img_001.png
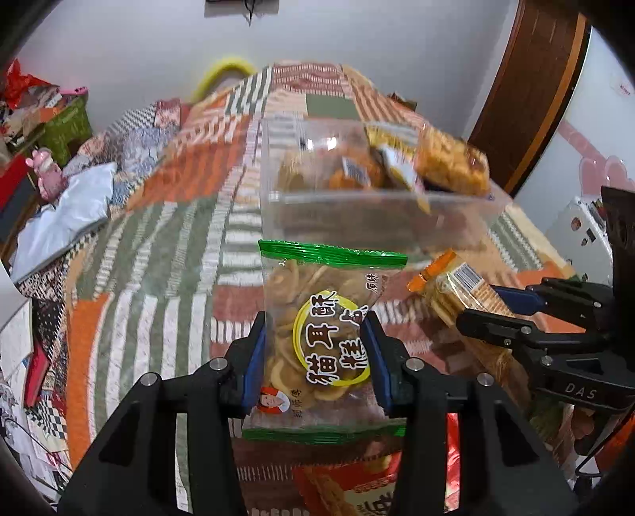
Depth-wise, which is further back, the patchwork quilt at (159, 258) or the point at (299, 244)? the patchwork quilt at (159, 258)
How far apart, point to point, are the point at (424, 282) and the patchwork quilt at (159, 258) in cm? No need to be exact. 23 centimeters
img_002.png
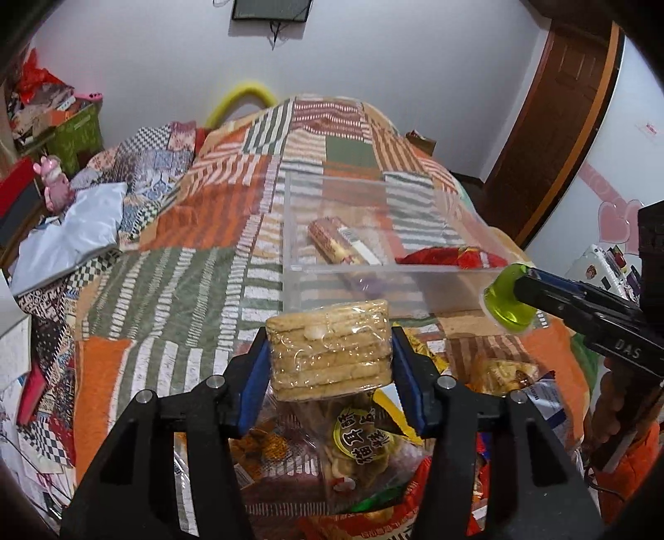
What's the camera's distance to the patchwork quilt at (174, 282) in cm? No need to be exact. 23 centimeters
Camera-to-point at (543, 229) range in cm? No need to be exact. 107 centimeters
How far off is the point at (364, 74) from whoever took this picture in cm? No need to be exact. 124 centimeters
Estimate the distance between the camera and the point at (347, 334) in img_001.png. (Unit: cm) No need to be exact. 10 centimeters
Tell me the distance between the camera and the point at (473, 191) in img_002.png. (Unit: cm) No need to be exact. 208 centimeters
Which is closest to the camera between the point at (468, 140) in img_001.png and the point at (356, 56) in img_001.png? the point at (356, 56) in img_001.png
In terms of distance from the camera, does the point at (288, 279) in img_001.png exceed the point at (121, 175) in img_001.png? nope
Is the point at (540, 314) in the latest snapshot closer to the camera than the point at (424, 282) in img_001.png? nope
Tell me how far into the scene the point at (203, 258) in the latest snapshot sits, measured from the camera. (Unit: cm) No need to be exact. 26 centimeters
